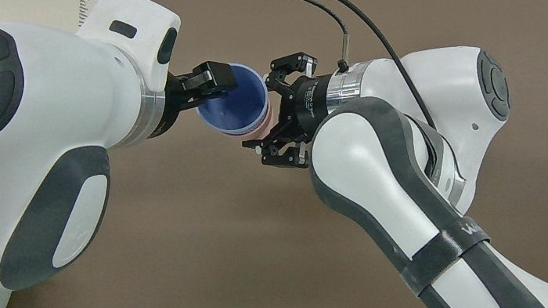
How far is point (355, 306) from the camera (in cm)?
83.0
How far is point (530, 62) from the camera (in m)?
0.88
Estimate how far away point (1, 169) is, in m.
0.31
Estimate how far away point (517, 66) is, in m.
0.88
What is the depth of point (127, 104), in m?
0.40
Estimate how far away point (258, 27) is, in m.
0.88
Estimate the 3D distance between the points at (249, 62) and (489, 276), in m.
0.61
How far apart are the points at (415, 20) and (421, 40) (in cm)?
3.5
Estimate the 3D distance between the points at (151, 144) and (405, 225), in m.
0.58
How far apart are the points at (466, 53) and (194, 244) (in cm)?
54.7
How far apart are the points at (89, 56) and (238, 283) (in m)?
0.56
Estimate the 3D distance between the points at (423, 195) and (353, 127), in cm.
8.0
